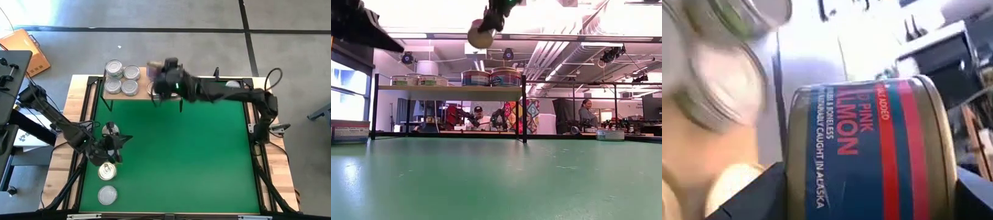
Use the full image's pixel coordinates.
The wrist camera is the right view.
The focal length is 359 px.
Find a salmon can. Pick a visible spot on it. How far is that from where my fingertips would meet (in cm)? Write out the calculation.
Where the fingertips would meet: pixel (870, 175), depth ≈ 10.9 cm
Salmon can: pixel (869, 197), depth ≈ 9.2 cm
Ahead = object depth - fingertip depth = 9.2 - 10.9 = -1.7 cm
Right of the fingertips ≈ -0.2 cm
Down from the fingertips ≈ 0.3 cm
Total distance = √(ahead² + right² + down²) = √((-1.7)² + (-0.2)² + 0.3²) = 1.7 cm
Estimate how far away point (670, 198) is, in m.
0.208
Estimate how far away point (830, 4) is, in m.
3.338
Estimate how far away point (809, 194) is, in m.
0.093
